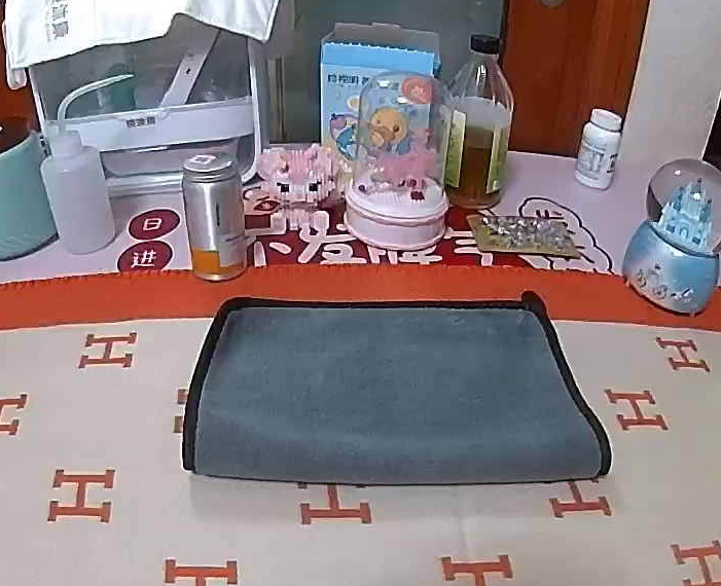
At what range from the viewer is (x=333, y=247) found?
25.18 inches

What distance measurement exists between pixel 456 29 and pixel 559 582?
0.713 m

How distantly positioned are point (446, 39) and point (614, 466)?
24.27 inches

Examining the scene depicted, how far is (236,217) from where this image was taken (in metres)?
0.562

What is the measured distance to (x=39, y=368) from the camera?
48.4 centimetres

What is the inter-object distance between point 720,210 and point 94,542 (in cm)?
61.7

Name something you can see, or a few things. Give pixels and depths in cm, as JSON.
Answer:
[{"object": "cream cloth", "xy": [244, 516], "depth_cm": 38.4}, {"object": "towel", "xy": [394, 408], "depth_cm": 45.2}]

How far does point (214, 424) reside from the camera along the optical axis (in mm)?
404

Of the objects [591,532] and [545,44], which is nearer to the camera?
[591,532]

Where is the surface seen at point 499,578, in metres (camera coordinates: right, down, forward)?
(0.091, 0.172, 0.360)

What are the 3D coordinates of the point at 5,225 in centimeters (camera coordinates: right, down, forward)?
(-36.3, -9.1, 59.3)

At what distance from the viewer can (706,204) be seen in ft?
1.838

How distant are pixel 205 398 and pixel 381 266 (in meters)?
0.243

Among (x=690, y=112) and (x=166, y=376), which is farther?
(x=690, y=112)

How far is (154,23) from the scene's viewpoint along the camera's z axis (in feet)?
1.854

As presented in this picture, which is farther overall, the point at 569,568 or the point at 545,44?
the point at 545,44

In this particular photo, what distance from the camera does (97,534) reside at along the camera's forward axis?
1.196 feet

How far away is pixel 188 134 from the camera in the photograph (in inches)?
26.27
